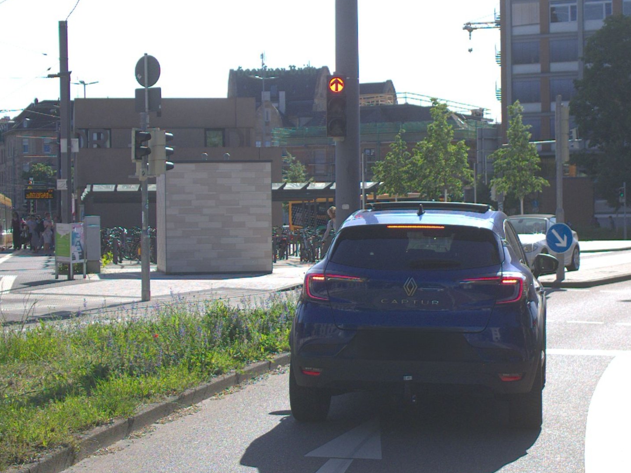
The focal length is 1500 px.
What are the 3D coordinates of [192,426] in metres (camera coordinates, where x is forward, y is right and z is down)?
(10.63, -0.87, 1.34)

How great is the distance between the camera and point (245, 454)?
9520 millimetres

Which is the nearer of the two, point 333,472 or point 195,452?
point 333,472

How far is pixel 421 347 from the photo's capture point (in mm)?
10170

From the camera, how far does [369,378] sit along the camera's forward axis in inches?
400

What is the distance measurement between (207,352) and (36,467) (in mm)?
4697

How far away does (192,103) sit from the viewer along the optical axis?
248 ft

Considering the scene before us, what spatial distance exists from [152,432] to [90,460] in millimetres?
1233

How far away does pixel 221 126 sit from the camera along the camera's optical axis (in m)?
76.0

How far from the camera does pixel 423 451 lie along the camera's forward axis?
31.6 ft

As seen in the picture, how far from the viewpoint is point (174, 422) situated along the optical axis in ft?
35.3

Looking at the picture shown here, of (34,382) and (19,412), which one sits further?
(34,382)

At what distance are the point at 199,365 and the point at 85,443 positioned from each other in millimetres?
3770

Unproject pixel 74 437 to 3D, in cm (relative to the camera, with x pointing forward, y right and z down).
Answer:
(900, -145, 121)

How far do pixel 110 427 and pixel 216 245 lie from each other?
28.2 meters

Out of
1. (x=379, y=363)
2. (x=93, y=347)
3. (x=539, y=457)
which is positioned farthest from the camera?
(x=93, y=347)

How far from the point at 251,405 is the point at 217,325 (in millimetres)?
2666

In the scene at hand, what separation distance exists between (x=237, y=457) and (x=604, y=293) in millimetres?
19011

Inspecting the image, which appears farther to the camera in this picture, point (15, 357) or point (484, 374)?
point (15, 357)

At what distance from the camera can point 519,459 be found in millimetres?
9494

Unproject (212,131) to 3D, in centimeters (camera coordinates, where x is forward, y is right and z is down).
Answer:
(7569, -520, -530)

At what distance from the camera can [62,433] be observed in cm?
901

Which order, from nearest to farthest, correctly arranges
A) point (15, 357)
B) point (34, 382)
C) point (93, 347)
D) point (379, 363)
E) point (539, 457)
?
1. point (539, 457)
2. point (379, 363)
3. point (34, 382)
4. point (15, 357)
5. point (93, 347)
